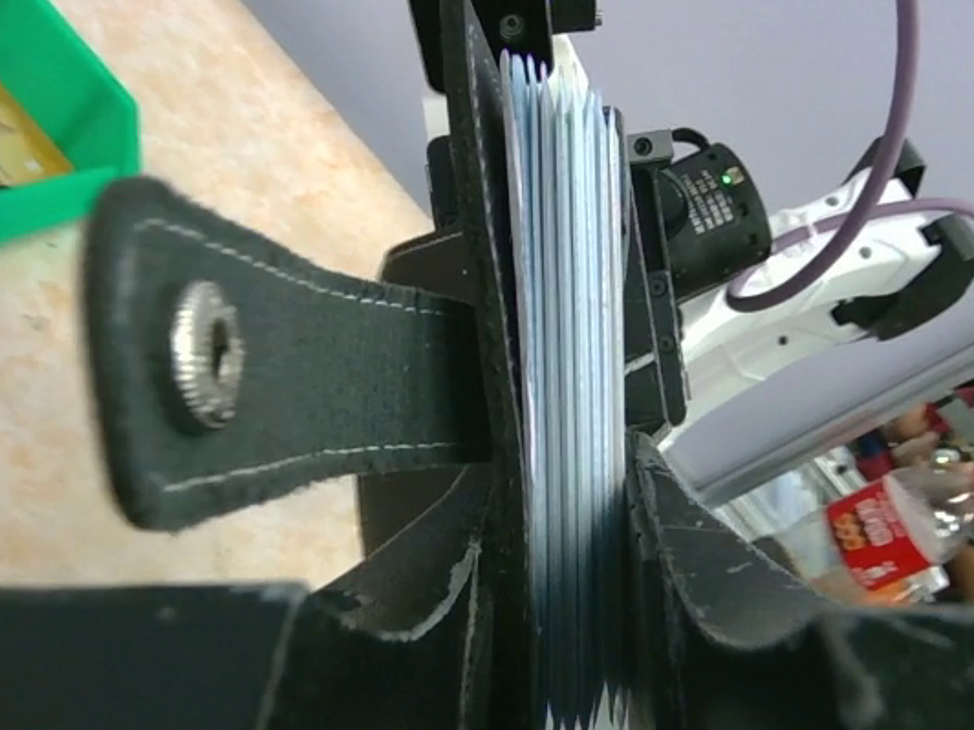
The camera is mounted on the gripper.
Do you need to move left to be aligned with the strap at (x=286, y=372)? yes
